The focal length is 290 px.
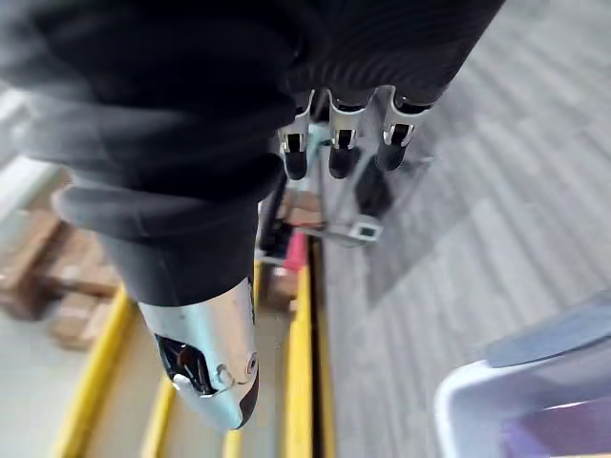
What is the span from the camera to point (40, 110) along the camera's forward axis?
0.141 ft

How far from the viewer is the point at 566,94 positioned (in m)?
0.764

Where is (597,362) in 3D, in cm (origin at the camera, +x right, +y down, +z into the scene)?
(21.7, 8.9, 20.6)

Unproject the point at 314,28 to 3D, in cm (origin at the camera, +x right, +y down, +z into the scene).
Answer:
(0.3, -3.7, 5.0)

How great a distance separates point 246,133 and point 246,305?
0.150 feet

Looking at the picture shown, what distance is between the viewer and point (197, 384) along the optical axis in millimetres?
82

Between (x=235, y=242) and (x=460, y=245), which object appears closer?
(x=235, y=242)

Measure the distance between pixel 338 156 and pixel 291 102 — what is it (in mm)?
127

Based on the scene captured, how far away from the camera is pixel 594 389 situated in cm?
22.0

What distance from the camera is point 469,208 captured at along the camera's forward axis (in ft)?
3.354

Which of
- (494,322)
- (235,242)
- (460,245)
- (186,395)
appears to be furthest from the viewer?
(460,245)

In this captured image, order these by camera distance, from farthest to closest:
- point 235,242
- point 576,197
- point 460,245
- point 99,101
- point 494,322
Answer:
point 460,245, point 494,322, point 576,197, point 235,242, point 99,101

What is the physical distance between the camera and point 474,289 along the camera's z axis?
0.942m

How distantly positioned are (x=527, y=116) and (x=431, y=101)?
102.3 centimetres

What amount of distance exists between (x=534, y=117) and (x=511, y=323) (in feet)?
1.968

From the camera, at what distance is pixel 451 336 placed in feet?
3.285

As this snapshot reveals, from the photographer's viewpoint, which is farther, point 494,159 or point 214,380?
point 494,159

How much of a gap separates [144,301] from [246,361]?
38mm

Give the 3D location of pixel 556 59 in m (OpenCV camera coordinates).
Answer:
(0.729, -0.511, 0.806)

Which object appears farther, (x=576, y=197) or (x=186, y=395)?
(x=576, y=197)

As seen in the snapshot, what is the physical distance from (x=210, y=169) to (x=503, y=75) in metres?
1.280

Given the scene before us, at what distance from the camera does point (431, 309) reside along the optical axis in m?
1.123

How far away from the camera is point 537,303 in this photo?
0.748 m
